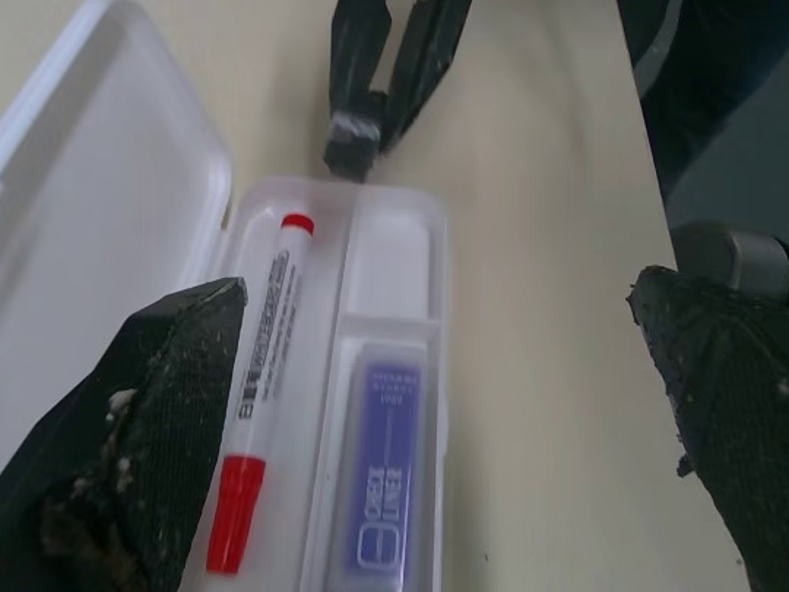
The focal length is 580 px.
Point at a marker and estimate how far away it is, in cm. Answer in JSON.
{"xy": [247, 437], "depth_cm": 18.8}
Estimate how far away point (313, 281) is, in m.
0.226
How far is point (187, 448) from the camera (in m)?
0.074
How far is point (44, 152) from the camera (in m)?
0.141
